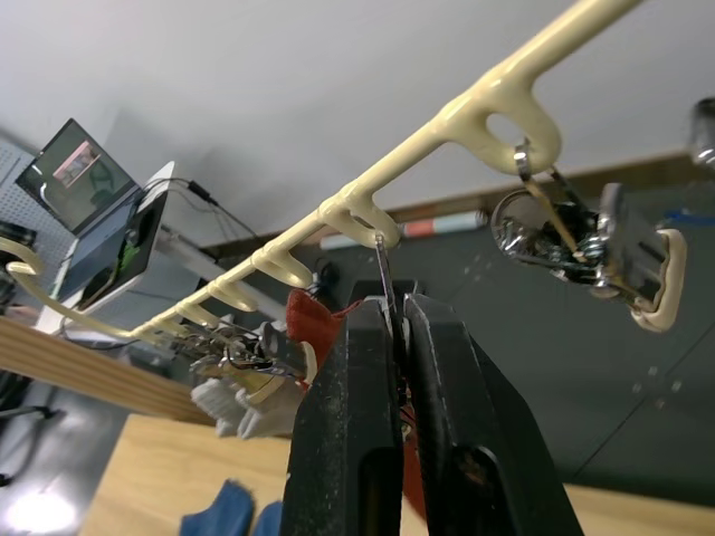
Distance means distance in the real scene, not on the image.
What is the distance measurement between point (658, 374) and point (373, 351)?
0.964m

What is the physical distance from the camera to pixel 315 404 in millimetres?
69

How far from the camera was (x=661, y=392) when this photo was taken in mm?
808

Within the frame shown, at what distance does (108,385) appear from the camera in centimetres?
51.4

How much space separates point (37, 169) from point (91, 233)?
9.37 inches

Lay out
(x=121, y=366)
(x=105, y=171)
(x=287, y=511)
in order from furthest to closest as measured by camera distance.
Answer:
(x=105, y=171), (x=121, y=366), (x=287, y=511)

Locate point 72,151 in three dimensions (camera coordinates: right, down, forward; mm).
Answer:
(-800, -315, 1201)

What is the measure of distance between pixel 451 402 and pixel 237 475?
0.447 meters

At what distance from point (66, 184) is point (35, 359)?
991 millimetres

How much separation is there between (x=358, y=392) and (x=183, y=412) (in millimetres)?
588

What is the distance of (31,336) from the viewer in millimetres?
456

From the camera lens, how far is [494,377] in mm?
69

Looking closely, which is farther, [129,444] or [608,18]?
[129,444]

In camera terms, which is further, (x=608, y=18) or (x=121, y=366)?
(x=121, y=366)

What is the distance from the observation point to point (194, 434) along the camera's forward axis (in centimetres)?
51.6

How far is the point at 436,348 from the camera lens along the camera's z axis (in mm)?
74

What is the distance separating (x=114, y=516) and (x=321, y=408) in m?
0.626

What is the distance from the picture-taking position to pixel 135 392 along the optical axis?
0.536 meters

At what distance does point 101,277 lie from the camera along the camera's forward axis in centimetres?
105.2

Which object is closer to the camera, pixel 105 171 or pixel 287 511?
pixel 287 511

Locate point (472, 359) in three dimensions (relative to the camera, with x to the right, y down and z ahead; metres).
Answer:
(0.019, 0.016, 0.072)

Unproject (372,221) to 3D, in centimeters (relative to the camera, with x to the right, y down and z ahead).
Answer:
(0.4, -1.1, 10.9)

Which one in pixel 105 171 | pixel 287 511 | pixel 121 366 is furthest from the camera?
pixel 105 171
